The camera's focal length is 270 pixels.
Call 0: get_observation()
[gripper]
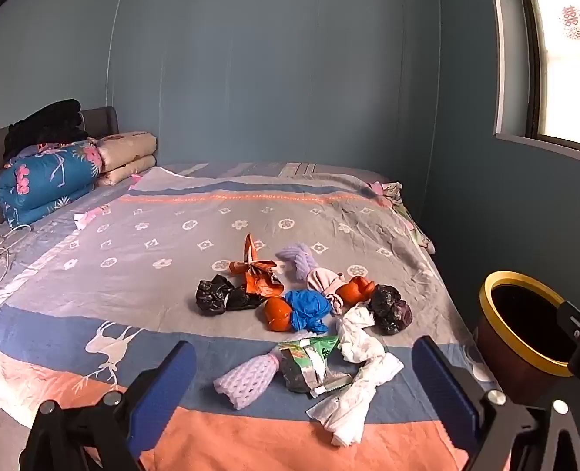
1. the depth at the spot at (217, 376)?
Roughly 30.2 centimeters from the viewpoint.
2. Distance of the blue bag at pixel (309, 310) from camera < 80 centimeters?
yes
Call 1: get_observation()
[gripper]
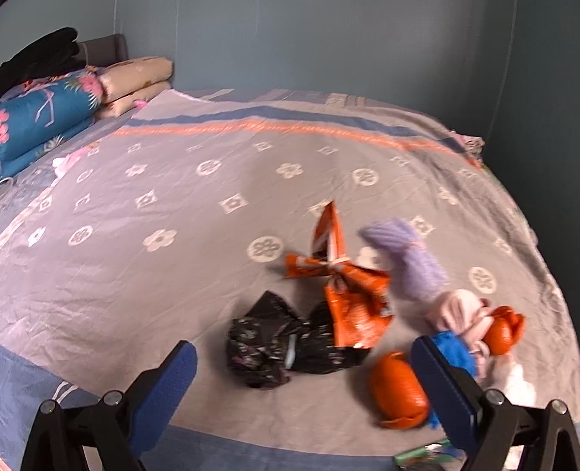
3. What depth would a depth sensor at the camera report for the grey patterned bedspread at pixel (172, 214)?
Around 37.6 centimeters.
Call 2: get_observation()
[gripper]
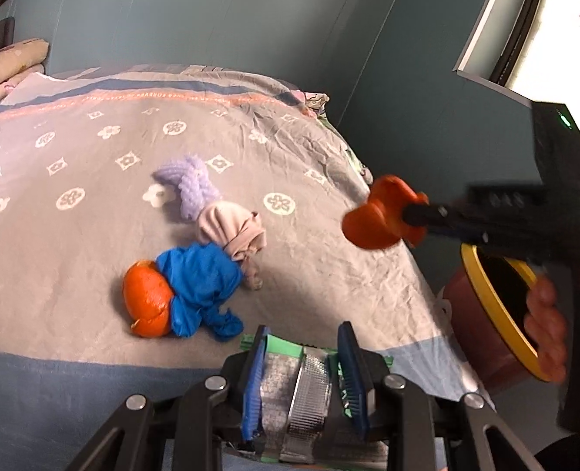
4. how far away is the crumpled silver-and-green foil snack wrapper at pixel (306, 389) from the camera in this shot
I'd say 8.1 centimeters.
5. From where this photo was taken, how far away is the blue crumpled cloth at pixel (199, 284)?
19.7 centimeters.
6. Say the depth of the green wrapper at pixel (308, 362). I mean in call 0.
Estimated at 27.7 centimeters.
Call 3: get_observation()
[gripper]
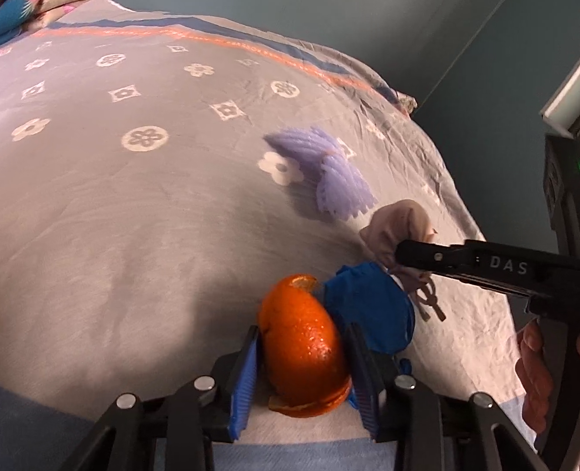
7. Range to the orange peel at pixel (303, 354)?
About 9.6 centimeters.
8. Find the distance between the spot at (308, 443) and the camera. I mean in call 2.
6.8 centimeters from the camera.
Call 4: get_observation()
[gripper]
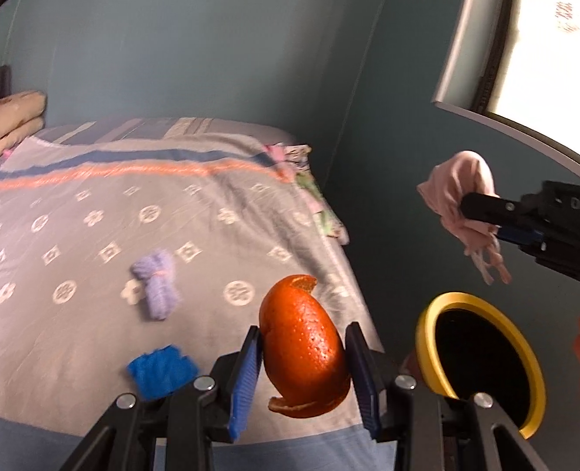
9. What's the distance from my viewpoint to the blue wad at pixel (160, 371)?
The depth is 22.7 centimeters.
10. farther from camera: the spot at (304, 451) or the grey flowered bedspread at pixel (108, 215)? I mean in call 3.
The farther one is the grey flowered bedspread at pixel (108, 215).
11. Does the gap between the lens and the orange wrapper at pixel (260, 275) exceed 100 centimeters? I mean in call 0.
no
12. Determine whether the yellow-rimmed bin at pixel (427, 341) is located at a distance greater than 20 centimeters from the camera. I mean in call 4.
yes
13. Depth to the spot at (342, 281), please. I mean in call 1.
It's roughly 24.1 centimeters from the lens.
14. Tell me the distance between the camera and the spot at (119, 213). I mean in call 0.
About 81.4 centimeters.
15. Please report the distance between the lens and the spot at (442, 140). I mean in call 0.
143.3 centimeters from the camera.
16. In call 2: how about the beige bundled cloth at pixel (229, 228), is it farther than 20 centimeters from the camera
yes
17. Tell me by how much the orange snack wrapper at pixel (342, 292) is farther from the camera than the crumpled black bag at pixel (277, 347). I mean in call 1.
Estimated 3.9 centimeters.
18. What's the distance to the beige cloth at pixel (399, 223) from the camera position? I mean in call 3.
Maybe 18.1 centimeters.
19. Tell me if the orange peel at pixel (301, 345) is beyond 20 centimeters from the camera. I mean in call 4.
no
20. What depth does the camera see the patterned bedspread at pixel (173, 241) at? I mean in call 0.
Roughly 66.7 centimeters.
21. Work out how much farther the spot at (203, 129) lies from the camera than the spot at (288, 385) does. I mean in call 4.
It's 112.1 centimeters deeper.
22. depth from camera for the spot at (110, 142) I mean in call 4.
About 68.2 centimeters.
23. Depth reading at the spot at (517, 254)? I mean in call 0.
It's roughly 65.6 centimeters from the lens.
